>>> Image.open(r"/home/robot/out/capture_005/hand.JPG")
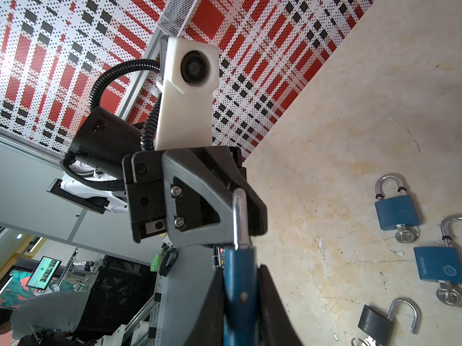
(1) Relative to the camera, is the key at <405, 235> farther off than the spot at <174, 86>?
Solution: yes
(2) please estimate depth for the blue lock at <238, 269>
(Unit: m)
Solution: 0.074 m
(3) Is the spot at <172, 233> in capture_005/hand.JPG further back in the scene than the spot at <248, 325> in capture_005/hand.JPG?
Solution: yes
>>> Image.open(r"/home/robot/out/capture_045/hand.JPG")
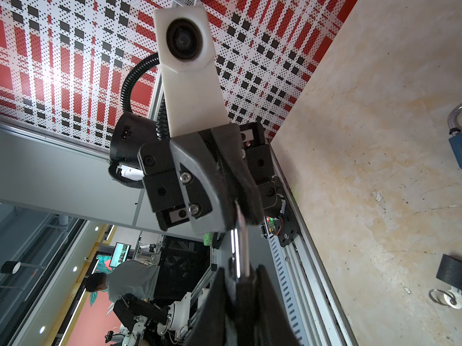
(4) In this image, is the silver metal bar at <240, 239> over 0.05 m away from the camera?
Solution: yes
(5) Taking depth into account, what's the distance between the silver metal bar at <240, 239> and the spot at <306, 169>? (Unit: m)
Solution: 0.461 m
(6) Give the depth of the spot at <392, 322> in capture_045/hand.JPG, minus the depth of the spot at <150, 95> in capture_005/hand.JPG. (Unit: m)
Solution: -0.374 m
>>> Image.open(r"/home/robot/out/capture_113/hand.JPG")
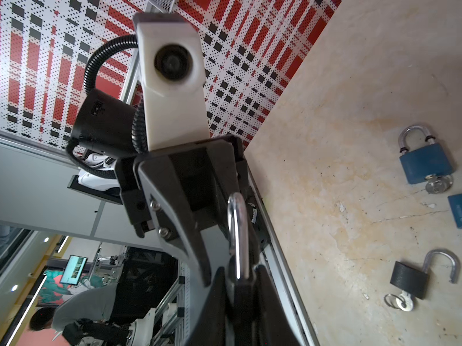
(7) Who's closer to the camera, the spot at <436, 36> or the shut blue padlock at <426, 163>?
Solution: the shut blue padlock at <426, 163>
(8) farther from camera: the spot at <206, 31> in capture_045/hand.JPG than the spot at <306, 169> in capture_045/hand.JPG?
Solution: no
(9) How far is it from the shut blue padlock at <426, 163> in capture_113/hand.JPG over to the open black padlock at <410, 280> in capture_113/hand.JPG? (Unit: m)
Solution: 0.138 m
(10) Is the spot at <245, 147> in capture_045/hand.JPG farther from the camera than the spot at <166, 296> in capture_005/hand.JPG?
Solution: no
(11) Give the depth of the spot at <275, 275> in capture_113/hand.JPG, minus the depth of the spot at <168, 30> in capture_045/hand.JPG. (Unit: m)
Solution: 0.301 m
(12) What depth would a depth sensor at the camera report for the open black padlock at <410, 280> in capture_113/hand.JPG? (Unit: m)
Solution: 0.226 m
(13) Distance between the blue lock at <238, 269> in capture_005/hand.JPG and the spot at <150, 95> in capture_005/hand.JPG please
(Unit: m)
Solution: 0.667 m
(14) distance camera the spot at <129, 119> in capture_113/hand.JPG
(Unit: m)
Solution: 0.197 m
